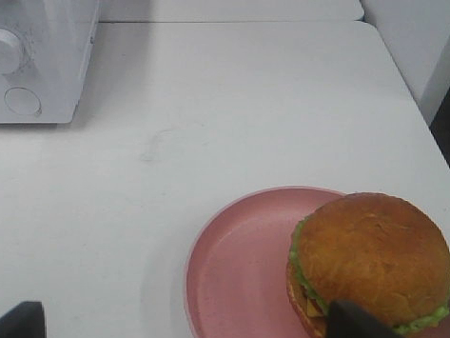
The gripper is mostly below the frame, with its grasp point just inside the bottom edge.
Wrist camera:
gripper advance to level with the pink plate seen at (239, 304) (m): 0.226
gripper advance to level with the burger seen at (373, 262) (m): 0.162
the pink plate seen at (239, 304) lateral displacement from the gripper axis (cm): right 4.7
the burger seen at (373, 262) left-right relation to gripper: right
